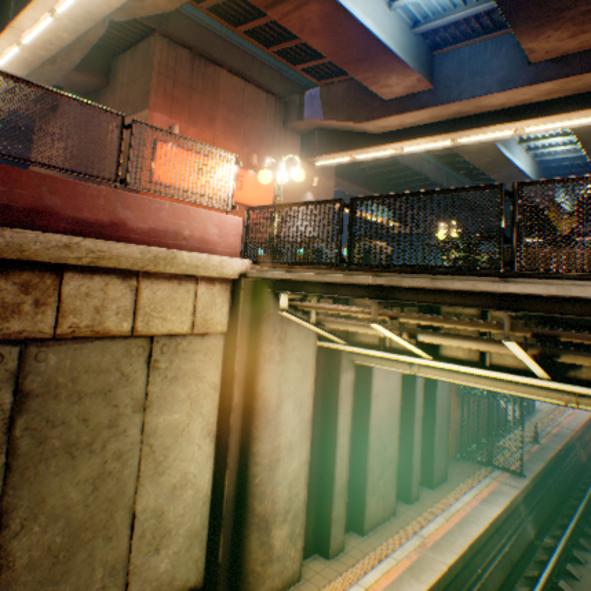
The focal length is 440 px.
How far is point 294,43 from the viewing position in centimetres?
1618

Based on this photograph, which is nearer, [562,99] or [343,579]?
[343,579]

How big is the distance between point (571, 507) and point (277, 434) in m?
14.1

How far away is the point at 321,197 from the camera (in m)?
24.2

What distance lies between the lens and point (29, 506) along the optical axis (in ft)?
20.2

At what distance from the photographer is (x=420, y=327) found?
8.17 m

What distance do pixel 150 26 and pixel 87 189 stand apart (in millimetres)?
12858

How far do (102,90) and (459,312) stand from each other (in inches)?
704

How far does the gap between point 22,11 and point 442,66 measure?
14.1 m

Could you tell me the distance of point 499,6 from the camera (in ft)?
37.8

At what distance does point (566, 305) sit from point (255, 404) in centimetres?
542

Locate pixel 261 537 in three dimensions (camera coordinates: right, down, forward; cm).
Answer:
(-66, 439, 870)

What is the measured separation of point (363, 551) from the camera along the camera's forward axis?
35.6 ft

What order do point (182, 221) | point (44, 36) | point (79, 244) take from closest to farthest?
point (79, 244) < point (182, 221) < point (44, 36)

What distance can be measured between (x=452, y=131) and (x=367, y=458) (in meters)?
12.9

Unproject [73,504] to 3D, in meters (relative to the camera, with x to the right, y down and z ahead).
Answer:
(-3.24, 3.00, 6.65)

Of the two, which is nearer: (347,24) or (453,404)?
(347,24)

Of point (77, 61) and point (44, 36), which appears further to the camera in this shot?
point (77, 61)

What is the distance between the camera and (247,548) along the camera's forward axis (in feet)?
28.4

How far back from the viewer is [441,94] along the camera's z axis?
16.2m

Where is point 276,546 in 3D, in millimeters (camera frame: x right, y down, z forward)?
(-398, 4672, 8983)

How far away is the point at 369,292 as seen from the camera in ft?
23.8

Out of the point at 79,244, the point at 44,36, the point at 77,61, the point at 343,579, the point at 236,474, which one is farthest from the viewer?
the point at 77,61
